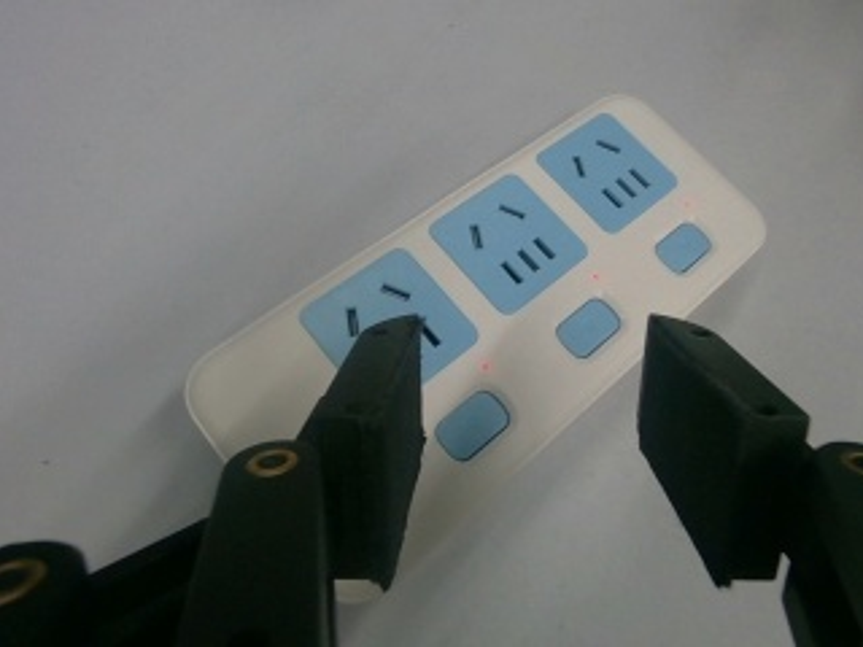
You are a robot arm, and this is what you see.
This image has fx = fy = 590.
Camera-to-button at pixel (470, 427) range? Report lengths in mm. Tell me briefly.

147 millimetres.

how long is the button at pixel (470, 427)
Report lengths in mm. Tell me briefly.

Maybe 18 millimetres.

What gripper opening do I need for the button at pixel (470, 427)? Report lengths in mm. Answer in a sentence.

I'd estimate 11 millimetres.

